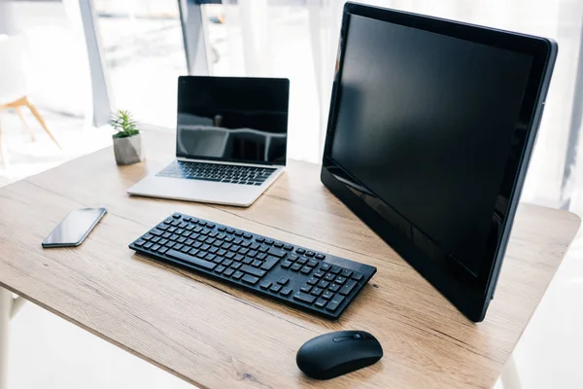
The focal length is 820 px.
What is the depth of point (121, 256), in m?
1.489
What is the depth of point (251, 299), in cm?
135.6
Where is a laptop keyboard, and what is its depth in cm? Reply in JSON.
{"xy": [217, 172], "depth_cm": 177.7}
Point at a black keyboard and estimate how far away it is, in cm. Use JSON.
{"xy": [257, 264], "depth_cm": 140.8}
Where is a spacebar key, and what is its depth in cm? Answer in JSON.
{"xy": [190, 260], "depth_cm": 143.6}
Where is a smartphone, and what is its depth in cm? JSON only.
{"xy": [74, 228], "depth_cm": 157.4}
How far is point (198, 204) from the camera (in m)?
1.669
